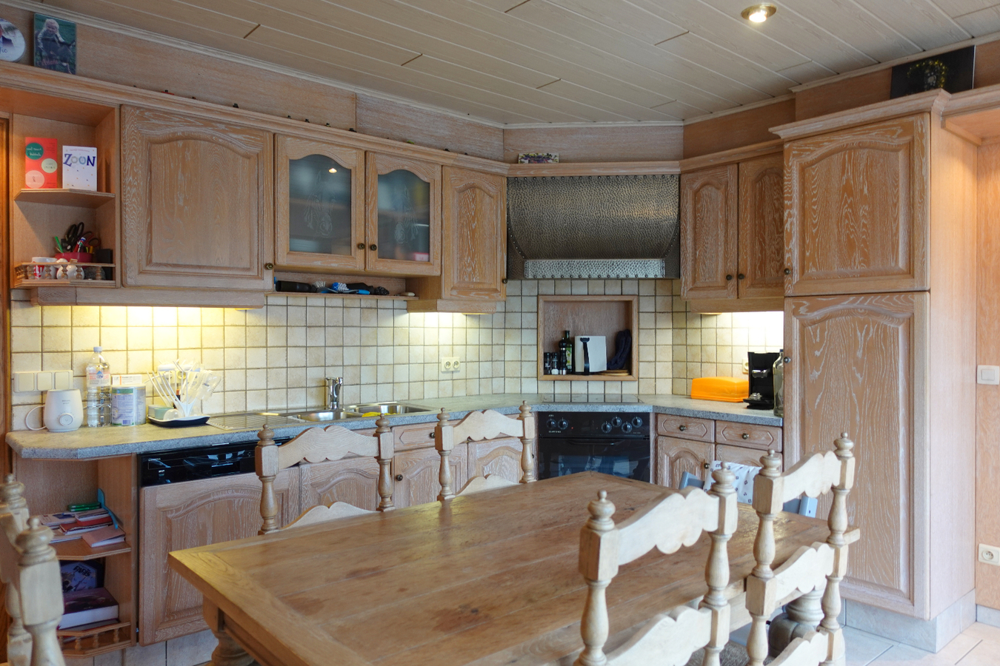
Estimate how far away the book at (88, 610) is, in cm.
255.1
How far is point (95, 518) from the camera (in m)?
2.67
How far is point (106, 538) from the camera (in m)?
2.53
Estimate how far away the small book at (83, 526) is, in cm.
267.0
